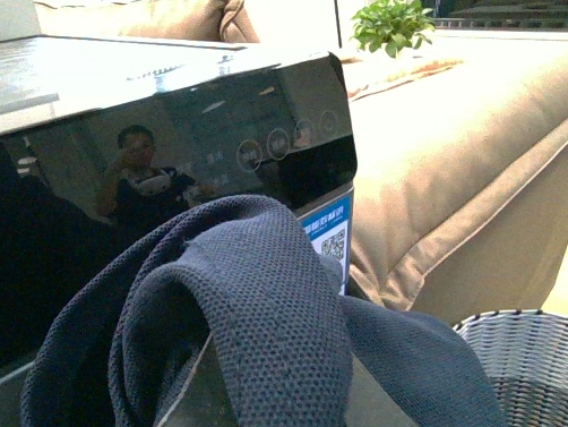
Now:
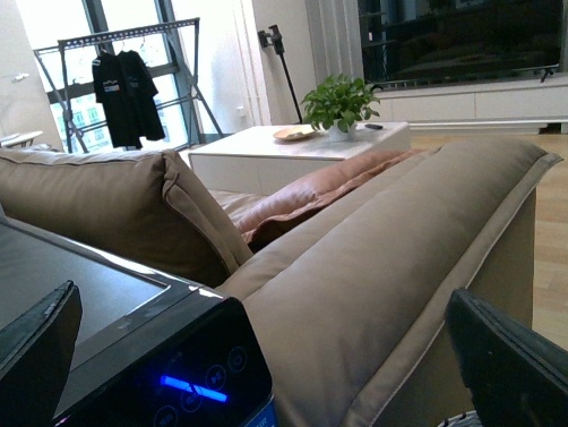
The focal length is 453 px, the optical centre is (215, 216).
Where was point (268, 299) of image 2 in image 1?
hidden
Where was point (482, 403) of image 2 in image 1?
on the gripper
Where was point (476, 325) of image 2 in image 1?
on the gripper
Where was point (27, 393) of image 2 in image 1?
on the gripper
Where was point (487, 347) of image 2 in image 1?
on the gripper
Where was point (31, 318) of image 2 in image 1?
on the gripper
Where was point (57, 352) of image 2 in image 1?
on the gripper
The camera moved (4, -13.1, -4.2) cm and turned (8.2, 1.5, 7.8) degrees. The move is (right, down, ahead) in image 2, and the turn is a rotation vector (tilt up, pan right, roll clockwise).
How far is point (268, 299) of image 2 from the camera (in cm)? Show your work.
Same point in image 1: hidden, so can't triangulate
Estimated depth ≈ 56.1 cm
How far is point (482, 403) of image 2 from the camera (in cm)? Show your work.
Same point in image 1: it moves with the camera, so can't triangulate
Estimated depth ≈ 8.7 cm
